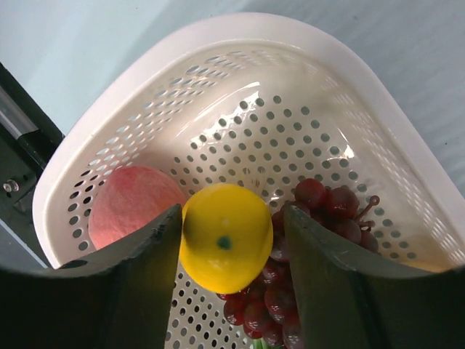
gripper tip distance to the white basket at x=240, y=29: 8.3 cm.
